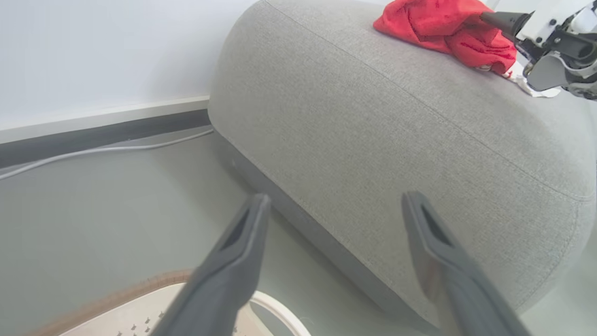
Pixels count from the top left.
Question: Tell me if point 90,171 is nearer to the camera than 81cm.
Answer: Yes

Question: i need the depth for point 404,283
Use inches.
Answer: It's about 15.1in away.

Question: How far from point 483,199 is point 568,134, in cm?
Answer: Around 14.3cm, point to point.

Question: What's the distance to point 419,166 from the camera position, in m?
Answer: It's roughly 0.349m from the lens.

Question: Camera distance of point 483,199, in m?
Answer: Close to 0.308m.

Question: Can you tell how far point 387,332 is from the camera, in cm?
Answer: It's roughly 48.2cm from the lens.

